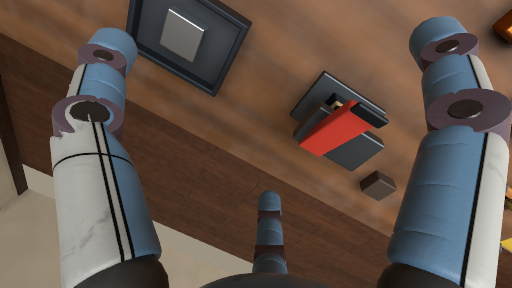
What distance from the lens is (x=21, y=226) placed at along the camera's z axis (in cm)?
197.1

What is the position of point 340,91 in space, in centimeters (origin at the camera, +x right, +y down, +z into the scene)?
(8.4, -5.2, 22.6)

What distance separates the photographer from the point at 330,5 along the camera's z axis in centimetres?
19.1

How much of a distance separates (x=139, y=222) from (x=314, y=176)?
0.282 meters

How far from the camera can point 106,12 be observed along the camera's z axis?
22.5 cm

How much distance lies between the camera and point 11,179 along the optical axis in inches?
75.36

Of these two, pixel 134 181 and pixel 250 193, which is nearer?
pixel 134 181

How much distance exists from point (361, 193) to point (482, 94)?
11.14 inches

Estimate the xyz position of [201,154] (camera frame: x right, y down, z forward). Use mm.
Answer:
(-356, 68, 1492)

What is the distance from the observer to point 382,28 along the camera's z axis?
0.195 metres

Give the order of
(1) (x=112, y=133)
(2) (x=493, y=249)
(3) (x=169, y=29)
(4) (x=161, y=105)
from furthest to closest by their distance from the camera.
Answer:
(4) (x=161, y=105), (3) (x=169, y=29), (1) (x=112, y=133), (2) (x=493, y=249)

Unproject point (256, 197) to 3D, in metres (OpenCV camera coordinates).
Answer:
(0.004, 0.391, 1.669)

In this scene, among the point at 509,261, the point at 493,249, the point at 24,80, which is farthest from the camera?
the point at 509,261

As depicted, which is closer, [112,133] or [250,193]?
[112,133]

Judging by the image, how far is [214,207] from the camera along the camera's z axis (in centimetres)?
183.8

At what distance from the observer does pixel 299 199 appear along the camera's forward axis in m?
1.602

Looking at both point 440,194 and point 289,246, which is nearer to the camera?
point 440,194

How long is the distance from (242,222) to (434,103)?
6.428ft

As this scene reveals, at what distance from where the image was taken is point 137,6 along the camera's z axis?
20.2 cm

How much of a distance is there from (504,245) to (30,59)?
3092 mm

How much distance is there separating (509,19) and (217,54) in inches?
9.12

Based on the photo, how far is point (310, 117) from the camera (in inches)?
7.55

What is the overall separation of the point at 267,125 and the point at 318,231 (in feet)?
5.735
